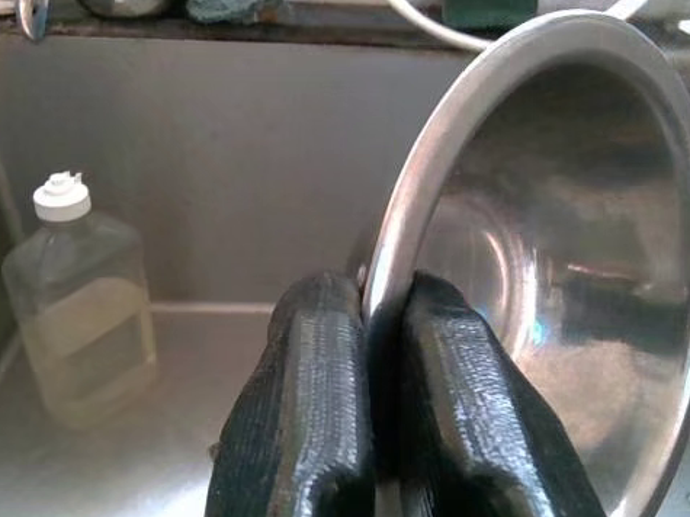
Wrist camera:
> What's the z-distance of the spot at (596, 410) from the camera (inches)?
Depth: 6.3 inches.
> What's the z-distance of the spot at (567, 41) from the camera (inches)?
Depth: 4.2 inches.
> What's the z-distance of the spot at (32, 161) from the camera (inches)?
Depth: 14.7 inches.
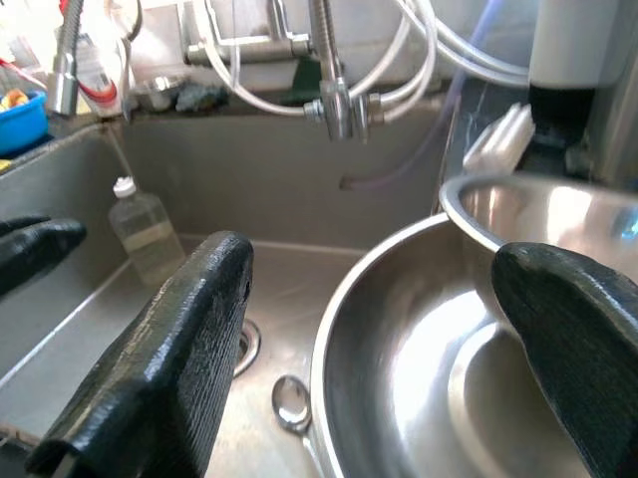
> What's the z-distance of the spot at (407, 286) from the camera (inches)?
Depth: 7.4 inches.
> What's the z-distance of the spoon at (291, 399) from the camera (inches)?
Depth: 16.0 inches.
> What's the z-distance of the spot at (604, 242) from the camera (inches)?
Depth: 6.9 inches.
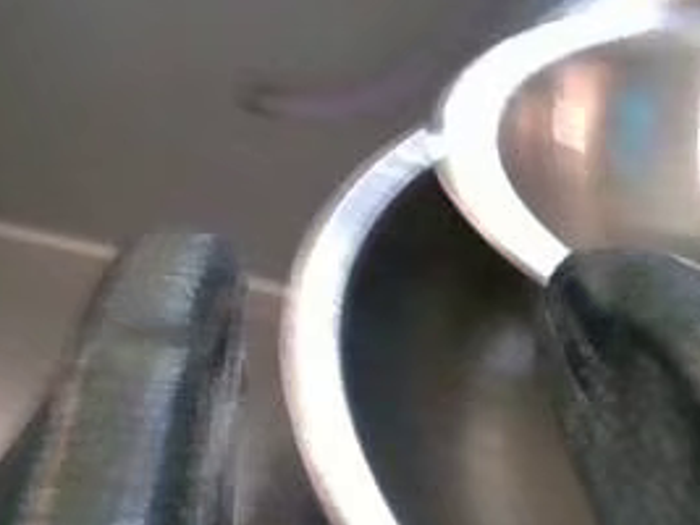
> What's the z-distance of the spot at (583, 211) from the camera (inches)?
Depth: 7.8 inches.
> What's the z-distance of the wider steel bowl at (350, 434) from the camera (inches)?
Depth: 5.2 inches.
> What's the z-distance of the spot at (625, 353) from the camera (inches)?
Depth: 3.2 inches.
